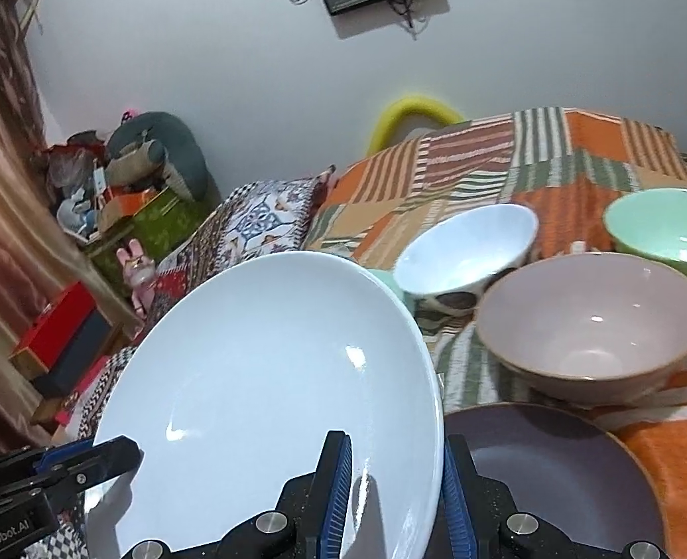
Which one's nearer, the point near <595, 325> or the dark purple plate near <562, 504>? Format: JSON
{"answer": "dark purple plate"}
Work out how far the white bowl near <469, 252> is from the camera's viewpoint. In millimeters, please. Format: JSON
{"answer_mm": 417}
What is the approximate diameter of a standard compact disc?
About 12 centimetres
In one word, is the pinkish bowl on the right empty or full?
Empty
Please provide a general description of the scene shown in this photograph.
A robotic gripper holds a large white plate in front of several bowls and a dark plate, which rest on a patchwork-patterned fabric. In the background, there are a patterned cushion, a pink rabbit toy, stacked boxes and a cluttered pile of items. A curtain hangs on the left, and a plain, pale wall stands behind everything.
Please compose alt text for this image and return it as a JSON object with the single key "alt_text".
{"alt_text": "A black robotic gripper holding a white plate in front of colourful bowls on a patchwork-patterned fabric."}
